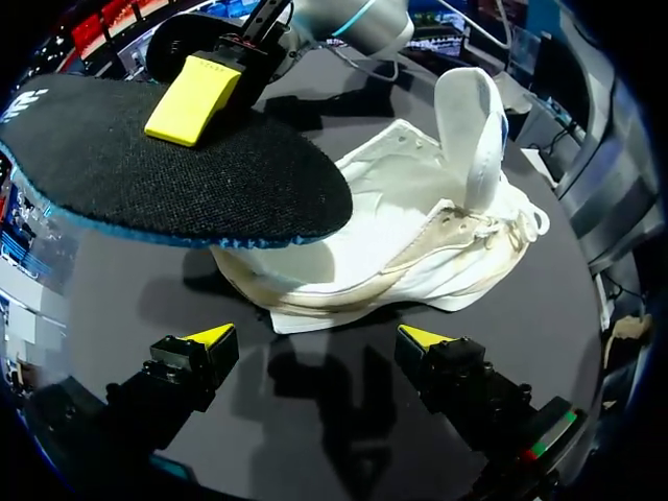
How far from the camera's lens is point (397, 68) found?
0.420 meters

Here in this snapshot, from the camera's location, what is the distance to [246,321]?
0.184 metres

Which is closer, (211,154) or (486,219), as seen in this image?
(211,154)

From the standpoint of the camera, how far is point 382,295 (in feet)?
0.374

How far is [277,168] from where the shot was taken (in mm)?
76

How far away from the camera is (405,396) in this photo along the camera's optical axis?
5.74 inches

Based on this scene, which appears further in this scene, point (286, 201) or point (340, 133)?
point (340, 133)

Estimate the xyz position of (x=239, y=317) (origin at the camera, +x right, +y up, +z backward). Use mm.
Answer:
(-81, -63, -186)

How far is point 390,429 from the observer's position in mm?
133

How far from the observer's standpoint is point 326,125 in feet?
0.983

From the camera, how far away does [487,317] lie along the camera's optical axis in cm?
16.4

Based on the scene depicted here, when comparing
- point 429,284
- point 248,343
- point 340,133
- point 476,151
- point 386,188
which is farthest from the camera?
point 340,133

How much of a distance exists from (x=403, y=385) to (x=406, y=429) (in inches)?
1.71

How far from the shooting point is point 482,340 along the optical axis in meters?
0.156

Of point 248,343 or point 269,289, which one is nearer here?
point 269,289

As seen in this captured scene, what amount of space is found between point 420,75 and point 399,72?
0.057m

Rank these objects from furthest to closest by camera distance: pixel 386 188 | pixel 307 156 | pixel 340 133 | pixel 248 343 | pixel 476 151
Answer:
pixel 340 133 > pixel 248 343 > pixel 386 188 > pixel 307 156 > pixel 476 151

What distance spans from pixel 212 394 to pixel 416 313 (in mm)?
165

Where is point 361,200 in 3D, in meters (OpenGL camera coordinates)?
(0.025, 0.036, -0.158)

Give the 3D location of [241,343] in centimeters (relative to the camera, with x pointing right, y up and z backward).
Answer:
(-7.7, -8.4, -17.5)

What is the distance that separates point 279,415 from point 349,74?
2.042 ft

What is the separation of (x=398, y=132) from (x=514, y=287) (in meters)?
0.204

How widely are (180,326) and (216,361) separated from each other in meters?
0.155
